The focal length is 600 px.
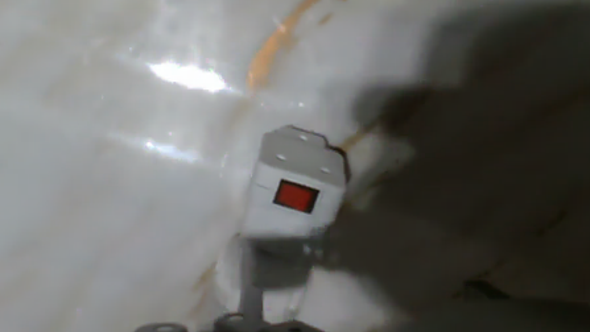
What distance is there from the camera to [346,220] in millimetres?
350

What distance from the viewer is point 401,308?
0.356 metres

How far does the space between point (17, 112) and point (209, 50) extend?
0.115 metres

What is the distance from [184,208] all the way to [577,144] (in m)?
0.228

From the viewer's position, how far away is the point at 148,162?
0.341 metres

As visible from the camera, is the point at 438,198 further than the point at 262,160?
Yes

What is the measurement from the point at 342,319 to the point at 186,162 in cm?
13.0

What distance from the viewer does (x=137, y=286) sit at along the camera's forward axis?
348 millimetres

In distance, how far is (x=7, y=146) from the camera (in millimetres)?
336

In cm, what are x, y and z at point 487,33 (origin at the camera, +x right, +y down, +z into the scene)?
(10.8, -7.4, 34.2)

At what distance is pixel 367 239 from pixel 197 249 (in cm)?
10.0

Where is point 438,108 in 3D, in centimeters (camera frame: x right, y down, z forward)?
(8.2, -3.3, 34.5)

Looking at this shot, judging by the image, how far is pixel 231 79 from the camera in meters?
0.338

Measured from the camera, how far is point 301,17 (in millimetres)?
336

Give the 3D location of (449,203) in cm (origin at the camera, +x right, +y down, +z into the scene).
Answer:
(8.9, 2.2, 35.1)

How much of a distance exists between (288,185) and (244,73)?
0.096 meters

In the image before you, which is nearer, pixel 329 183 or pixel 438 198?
pixel 329 183

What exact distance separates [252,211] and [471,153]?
143 millimetres

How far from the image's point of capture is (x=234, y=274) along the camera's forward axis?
0.983 ft

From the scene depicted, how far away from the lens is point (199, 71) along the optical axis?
337mm

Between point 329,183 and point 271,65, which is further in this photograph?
point 271,65
